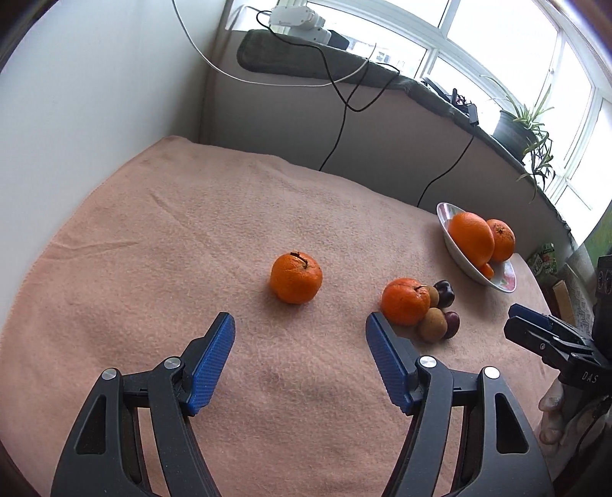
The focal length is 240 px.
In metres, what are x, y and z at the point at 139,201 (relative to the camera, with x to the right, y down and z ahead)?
(-0.157, -0.051, 0.183)

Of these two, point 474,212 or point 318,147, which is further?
point 474,212

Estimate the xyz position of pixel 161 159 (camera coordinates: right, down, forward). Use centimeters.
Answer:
(-17.1, -11.6, 23.5)

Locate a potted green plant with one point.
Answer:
(524,130)

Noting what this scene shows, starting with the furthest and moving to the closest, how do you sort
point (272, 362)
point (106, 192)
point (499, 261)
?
point (499, 261), point (106, 192), point (272, 362)

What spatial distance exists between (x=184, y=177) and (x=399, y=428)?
29.9cm

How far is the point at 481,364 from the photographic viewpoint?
166 millimetres

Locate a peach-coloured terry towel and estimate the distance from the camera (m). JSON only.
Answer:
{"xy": [191, 237], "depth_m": 0.177}

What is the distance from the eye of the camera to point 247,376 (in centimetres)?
12.0

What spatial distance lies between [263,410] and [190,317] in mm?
73

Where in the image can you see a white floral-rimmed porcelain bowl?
(448, 214)

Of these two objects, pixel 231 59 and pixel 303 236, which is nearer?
pixel 303 236

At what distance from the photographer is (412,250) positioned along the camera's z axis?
255 millimetres

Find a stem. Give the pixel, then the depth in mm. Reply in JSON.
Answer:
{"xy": [305, 260], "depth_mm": 161}

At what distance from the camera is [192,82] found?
28.4cm

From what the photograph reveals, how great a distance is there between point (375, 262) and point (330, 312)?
8.1cm

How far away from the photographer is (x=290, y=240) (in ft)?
0.687

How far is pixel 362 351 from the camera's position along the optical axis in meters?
0.154

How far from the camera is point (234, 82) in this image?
33.6 centimetres

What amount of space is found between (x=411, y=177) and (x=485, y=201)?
25.7 cm

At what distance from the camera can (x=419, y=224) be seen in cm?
30.6
